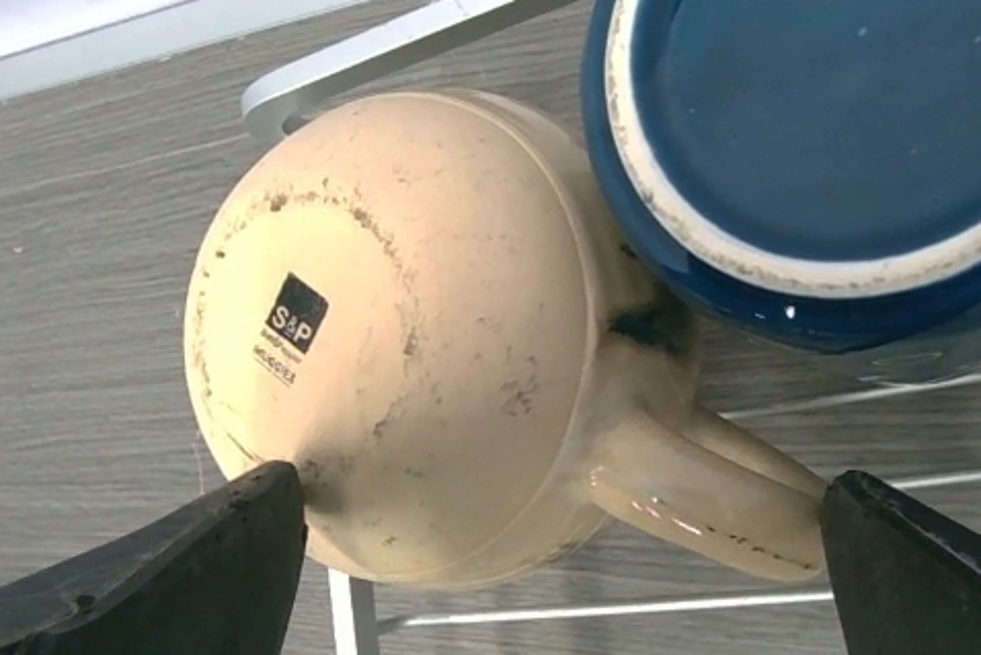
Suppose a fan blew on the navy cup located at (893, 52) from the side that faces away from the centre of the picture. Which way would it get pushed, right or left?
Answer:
Left
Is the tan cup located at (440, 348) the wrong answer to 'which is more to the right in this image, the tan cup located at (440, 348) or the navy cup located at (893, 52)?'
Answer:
Yes
